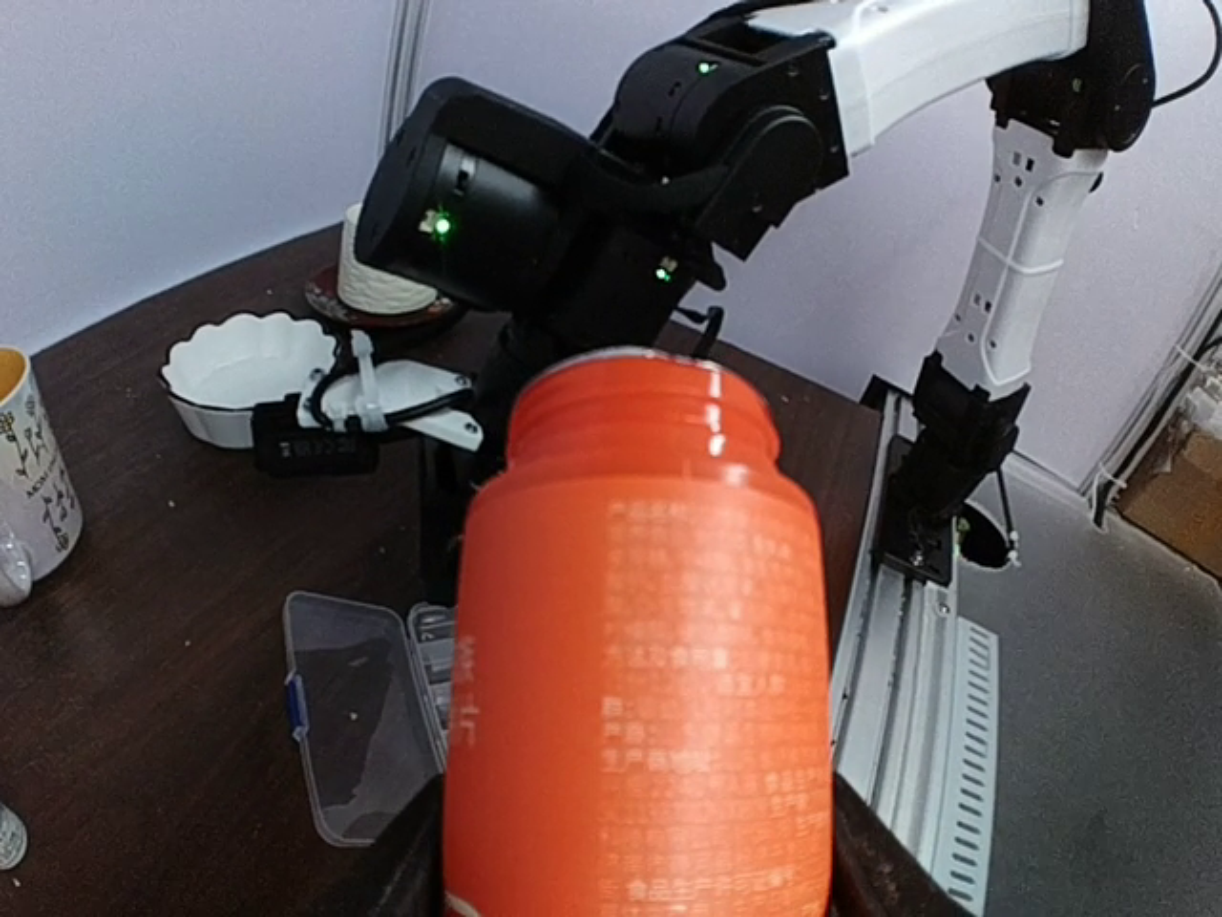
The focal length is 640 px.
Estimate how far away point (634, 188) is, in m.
0.194
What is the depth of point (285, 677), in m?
0.287
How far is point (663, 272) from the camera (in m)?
0.222
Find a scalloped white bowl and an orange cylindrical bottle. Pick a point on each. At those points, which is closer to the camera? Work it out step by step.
Scalloped white bowl: pixel (249, 362), depth: about 45.5 cm
Orange cylindrical bottle: pixel (638, 768), depth: about 6.0 cm
Comparison: 6.0 < 45.5
Closer to the camera: orange cylindrical bottle
